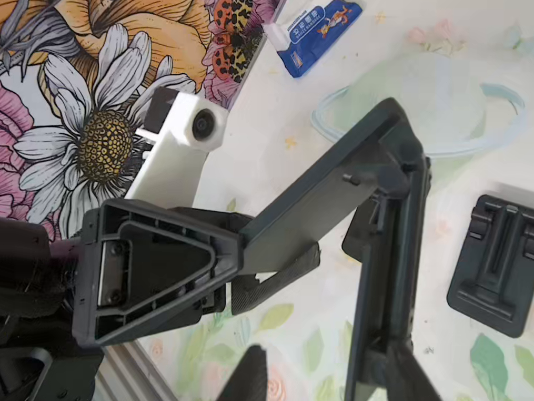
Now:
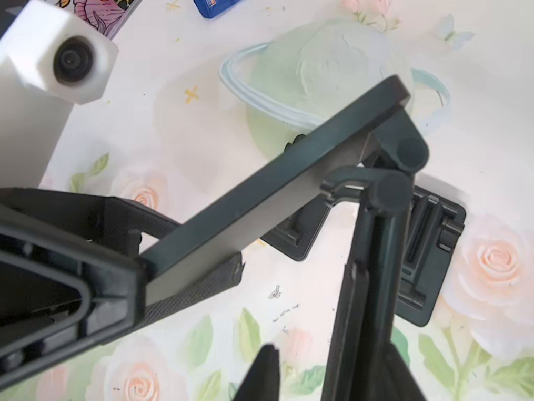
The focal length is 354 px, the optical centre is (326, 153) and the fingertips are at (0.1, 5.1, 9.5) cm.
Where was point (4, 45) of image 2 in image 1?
[167, 123]
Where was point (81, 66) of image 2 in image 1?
[208, 127]
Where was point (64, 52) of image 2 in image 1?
[198, 120]
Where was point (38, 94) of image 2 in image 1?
[186, 149]
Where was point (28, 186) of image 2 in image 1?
[186, 206]
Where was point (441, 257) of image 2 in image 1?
[528, 266]
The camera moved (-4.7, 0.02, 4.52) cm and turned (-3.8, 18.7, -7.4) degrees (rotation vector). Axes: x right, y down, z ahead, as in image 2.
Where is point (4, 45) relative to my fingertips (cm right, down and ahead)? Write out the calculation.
Match in image 1: (167, 123)
Lens distortion: small, but non-square pixels can throw off triangulation
Estimated depth ≈ 13.5 cm
Right of the camera ≈ -12.3 cm
Down from the camera ≈ -3.9 cm
Offset = (right, down, depth) − fingertips = (-12.3, -3.9, 13.5) − (0.1, 5.1, 9.5) = (-12.4, -9.0, 4.0) cm
Would closing now pinch that exact spot? no
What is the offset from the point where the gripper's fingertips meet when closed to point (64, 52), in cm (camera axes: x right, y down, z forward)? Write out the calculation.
Match in image 1: (198, 120)
Lens distortion: small, but non-square pixels can throw off triangulation
Estimated depth ≈ 15.0 cm
Right of the camera ≈ -11.1 cm
Down from the camera ≈ -4.0 cm
Offset = (right, down, depth) − fingertips = (-11.1, -4.0, 15.0) − (0.1, 5.1, 9.5) = (-11.2, -9.1, 5.5) cm
Would closing now pinch that exact spot? no
